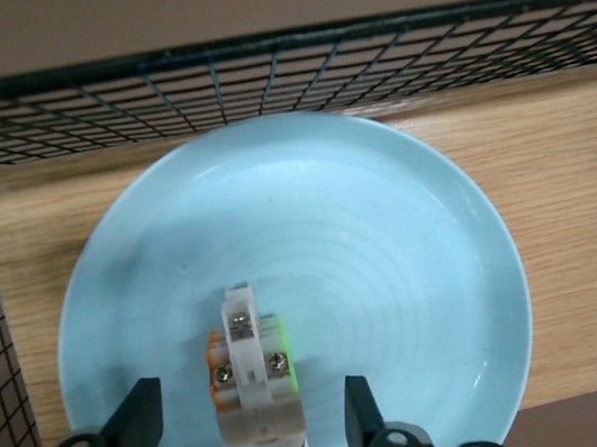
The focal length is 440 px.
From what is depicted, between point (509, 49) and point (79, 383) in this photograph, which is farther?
point (79, 383)

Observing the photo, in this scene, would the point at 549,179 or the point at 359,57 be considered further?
the point at 549,179

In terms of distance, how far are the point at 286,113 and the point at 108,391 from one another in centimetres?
12.8

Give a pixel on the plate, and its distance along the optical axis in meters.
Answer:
[369, 237], 0.184 meters

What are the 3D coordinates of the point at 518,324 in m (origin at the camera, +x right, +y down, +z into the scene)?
(0.094, 0.043, 0.188)

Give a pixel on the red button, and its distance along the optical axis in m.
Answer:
(254, 379), 0.152 m

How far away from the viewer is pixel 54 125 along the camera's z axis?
12.3cm

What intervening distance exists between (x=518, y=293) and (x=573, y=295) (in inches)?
1.69

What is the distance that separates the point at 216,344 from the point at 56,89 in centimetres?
10.9

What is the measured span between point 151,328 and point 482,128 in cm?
16.3

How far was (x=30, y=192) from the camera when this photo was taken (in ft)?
0.54

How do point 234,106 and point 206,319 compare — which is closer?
point 234,106

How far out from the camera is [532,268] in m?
0.20

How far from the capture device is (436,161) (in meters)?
0.17

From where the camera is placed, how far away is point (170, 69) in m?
0.09

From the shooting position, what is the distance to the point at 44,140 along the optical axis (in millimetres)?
139

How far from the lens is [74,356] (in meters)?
0.16

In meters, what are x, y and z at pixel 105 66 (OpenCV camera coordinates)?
(-0.037, -0.030, 0.082)

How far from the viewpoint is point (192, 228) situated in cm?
16.9
